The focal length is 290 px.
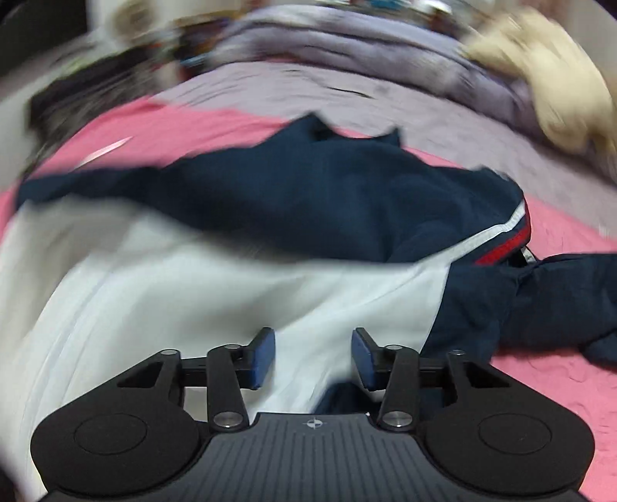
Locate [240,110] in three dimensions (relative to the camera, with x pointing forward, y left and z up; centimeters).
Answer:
(51.7, 15.2, 32.2)

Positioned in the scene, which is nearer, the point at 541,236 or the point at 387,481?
the point at 387,481

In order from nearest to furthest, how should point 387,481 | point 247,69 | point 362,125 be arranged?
point 387,481 → point 362,125 → point 247,69

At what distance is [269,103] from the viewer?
21.45 inches

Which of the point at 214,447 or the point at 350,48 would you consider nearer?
the point at 214,447

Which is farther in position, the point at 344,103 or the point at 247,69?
the point at 247,69

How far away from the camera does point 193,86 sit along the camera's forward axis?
0.654 metres

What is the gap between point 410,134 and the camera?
1.575 ft

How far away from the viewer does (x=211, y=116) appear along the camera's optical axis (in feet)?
1.600

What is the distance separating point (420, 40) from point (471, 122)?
1.054ft

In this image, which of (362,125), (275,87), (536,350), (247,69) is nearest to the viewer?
(536,350)

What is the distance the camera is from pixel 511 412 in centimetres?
5.0

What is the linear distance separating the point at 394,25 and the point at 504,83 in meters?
0.380

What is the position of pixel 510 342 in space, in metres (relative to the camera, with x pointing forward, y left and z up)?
(0.193, -0.162, -0.062)

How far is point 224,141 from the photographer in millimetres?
407

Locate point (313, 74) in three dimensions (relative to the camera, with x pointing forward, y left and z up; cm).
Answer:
(71.6, 0.3, 56.7)

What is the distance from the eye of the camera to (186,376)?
83mm

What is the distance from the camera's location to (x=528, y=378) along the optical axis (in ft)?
0.597

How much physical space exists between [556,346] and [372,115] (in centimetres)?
52.0

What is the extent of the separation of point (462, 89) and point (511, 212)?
24.19 inches

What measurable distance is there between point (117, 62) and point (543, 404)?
1.794 m

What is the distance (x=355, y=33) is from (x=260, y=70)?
327 mm

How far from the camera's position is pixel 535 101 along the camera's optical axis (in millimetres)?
482
